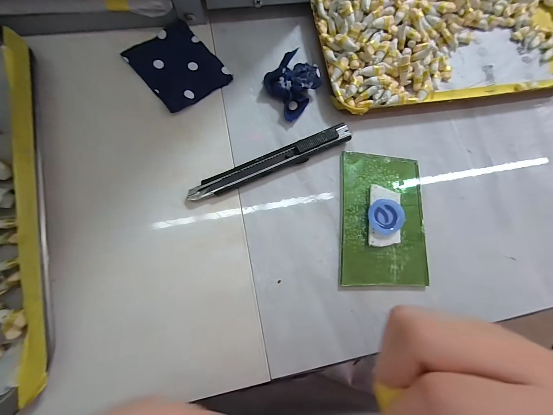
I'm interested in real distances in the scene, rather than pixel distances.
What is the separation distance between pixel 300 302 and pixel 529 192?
0.220m

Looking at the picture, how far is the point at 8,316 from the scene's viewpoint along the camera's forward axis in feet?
0.505

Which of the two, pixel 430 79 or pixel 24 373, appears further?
pixel 430 79

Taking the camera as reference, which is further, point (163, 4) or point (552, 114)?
point (552, 114)

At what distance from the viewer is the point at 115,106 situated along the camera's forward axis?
0.188 m

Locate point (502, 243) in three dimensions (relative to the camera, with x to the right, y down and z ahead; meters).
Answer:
(0.189, 0.030, 0.208)

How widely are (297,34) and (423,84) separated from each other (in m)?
0.119

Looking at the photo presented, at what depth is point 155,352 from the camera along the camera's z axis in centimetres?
16.6

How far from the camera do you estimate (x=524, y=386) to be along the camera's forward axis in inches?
3.31

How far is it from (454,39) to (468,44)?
0.91 inches

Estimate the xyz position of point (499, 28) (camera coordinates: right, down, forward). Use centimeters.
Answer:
(21.3, -17.1, 23.7)

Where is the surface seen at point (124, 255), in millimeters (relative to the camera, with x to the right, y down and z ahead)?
(-106, 34, 173)

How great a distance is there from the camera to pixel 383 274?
18.8 cm

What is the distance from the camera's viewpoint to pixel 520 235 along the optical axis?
207mm

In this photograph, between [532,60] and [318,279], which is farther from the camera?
[532,60]

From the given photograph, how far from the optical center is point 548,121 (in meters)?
0.229

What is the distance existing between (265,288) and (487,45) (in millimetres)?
300

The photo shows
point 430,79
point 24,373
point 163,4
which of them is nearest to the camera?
point 24,373

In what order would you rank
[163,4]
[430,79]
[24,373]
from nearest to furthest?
[24,373] < [163,4] < [430,79]

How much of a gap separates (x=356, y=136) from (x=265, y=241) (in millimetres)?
117

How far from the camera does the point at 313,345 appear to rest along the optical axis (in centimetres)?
18.2

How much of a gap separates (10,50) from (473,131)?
14.44 inches

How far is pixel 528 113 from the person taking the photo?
226mm
